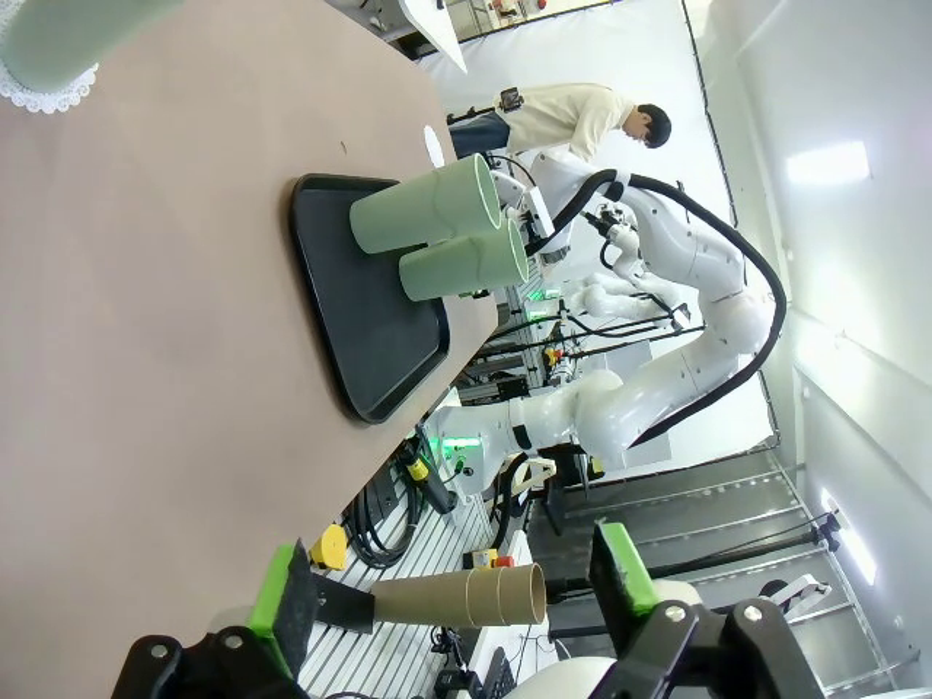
The black tray at 386,341 is the target; the vertical direction the cup at 452,203 needs to travel in the image is down.
the on-screen vertical direction for getting the cup at 452,203 to the cardboard tube at 522,593 is down
